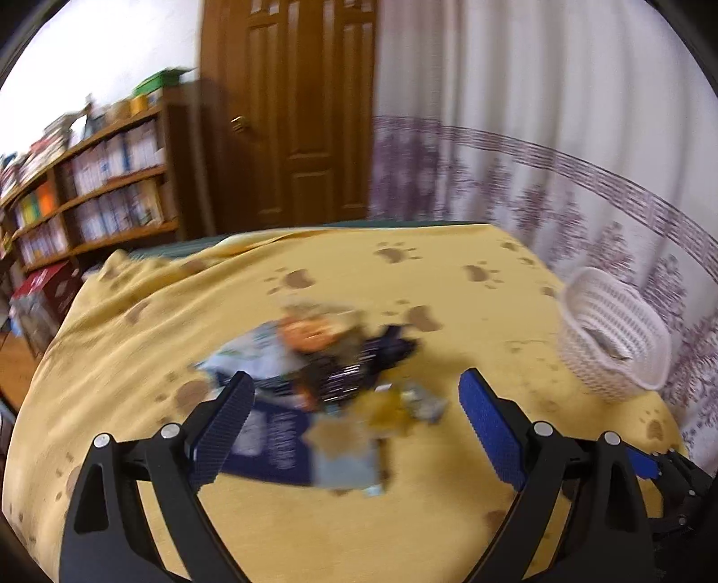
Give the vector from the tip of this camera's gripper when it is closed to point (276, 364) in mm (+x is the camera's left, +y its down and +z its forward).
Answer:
(58, 16, 60)

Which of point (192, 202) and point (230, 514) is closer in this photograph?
point (230, 514)

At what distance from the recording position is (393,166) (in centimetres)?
92.4

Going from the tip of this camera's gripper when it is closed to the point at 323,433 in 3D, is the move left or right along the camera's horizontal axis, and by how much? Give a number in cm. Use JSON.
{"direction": "left", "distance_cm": 2.2}

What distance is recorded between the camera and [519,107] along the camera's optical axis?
0.396 m

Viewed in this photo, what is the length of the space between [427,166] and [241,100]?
2.847 ft

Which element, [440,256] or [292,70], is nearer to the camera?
[440,256]

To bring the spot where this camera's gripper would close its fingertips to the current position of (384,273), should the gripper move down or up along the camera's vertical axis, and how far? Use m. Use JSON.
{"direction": "up", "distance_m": 0.064}

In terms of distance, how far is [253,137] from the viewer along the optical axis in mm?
1041

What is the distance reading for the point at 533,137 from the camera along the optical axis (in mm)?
391

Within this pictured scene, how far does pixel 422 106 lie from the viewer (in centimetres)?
74.5

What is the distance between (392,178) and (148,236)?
3.650 feet

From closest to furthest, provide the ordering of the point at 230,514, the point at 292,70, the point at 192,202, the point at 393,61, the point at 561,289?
1. the point at 230,514
2. the point at 561,289
3. the point at 393,61
4. the point at 292,70
5. the point at 192,202

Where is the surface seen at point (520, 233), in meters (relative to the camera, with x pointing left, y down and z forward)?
(-0.361, -0.137, 0.521)

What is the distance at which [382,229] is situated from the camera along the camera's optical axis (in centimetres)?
48.3

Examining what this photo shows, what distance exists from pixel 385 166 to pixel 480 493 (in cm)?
102.6

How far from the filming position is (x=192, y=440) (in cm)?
6.4

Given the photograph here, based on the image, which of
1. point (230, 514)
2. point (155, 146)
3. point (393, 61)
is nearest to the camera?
point (230, 514)

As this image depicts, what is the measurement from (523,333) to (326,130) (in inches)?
46.41

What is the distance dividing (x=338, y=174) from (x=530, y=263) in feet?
3.407

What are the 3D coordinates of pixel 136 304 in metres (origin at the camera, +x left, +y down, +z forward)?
(0.288, 0.012, 0.276)

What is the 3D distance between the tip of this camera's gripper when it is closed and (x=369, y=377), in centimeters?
6.7

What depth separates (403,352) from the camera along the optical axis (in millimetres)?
188

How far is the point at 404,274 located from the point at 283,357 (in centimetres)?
22.6

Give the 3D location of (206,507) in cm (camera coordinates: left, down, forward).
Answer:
(11.1, 15.6, 13.5)

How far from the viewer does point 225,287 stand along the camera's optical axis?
333mm

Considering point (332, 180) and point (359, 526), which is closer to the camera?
point (359, 526)
